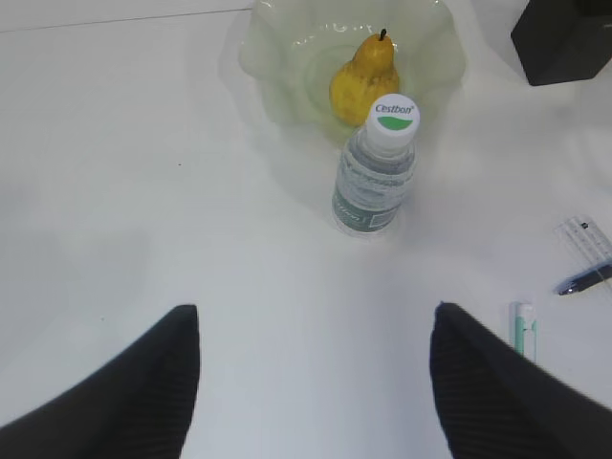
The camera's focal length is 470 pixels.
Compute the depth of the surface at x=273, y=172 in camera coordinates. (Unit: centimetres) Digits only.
47.2

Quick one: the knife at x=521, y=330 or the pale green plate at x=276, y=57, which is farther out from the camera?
pale green plate

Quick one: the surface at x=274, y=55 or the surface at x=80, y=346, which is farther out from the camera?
surface at x=274, y=55

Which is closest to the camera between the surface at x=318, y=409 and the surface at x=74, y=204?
surface at x=318, y=409

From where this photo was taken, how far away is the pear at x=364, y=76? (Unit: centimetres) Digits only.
43.1

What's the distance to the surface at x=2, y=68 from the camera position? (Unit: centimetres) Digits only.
51.6

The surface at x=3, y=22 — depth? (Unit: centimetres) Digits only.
53.8

